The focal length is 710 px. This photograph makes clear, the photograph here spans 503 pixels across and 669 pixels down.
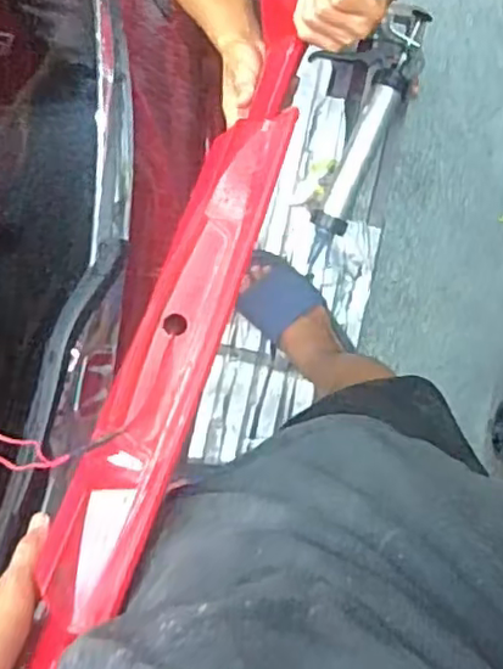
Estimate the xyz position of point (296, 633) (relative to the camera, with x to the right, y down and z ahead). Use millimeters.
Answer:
(22, 128, 345)

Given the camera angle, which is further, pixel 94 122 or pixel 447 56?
pixel 447 56

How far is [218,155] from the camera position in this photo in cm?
65.9

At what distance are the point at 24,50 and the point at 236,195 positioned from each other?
1.464 ft

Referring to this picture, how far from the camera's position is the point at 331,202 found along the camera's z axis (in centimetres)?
125.0

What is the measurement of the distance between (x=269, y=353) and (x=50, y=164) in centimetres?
54.4

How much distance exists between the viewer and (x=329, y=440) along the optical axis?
557 mm

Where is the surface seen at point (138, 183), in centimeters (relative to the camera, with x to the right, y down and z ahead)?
(-17.4, -23.4, 110.0)

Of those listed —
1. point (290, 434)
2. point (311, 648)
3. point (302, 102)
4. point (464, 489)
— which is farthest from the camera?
point (302, 102)

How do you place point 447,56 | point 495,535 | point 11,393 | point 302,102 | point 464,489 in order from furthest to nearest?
point 447,56
point 302,102
point 11,393
point 464,489
point 495,535

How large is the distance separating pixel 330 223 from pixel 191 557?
32.47 inches

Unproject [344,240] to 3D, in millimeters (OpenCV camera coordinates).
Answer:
(167, -170, 1275)

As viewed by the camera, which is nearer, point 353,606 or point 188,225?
point 353,606

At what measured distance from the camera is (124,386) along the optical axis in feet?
1.976

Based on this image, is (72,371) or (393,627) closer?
(393,627)

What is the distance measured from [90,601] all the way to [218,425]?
2.559ft

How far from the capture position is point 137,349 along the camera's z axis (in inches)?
23.91

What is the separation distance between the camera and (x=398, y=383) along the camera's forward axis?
2.375 feet

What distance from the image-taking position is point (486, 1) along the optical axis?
1.847 meters

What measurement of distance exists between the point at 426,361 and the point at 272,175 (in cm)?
146.5

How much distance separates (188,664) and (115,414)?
0.282 meters

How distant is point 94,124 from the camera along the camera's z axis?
0.935 metres

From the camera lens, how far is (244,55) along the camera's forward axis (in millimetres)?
801
